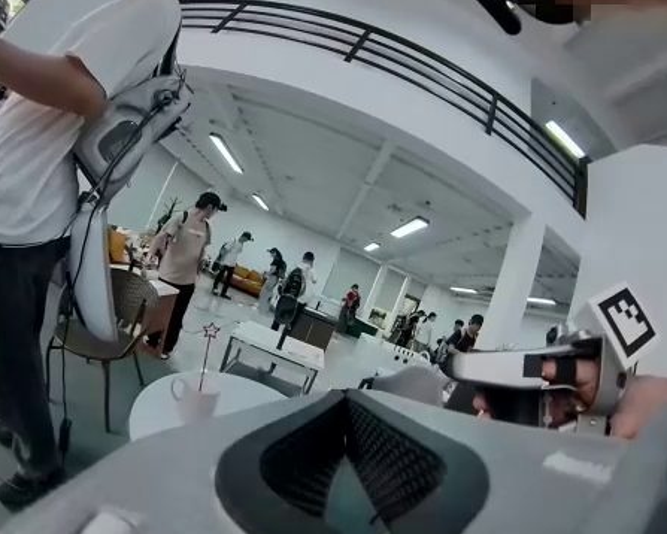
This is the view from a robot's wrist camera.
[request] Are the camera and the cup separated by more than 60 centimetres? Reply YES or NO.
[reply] NO
